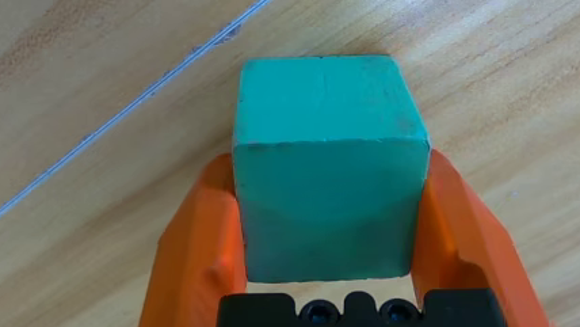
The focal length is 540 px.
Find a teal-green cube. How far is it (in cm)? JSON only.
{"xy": [332, 143], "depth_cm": 10.5}
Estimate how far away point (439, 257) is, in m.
0.102
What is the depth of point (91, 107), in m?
0.145
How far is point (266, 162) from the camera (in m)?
0.108
